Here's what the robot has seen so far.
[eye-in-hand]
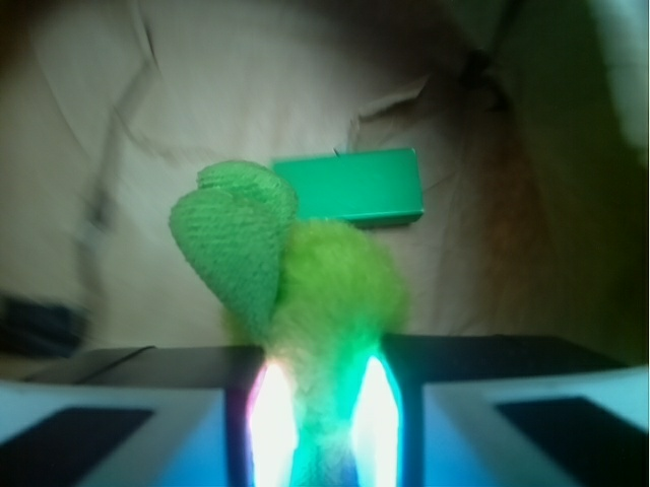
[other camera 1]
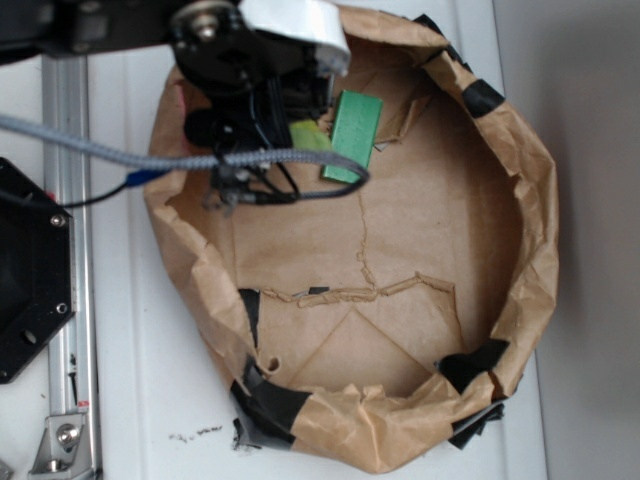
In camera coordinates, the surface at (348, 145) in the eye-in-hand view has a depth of 16.6 centimetres.
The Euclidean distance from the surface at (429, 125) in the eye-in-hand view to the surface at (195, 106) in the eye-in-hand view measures 11.9 centimetres.
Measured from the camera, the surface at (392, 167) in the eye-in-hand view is 14.9 centimetres away.
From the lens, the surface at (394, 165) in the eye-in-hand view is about 14.9 centimetres away.
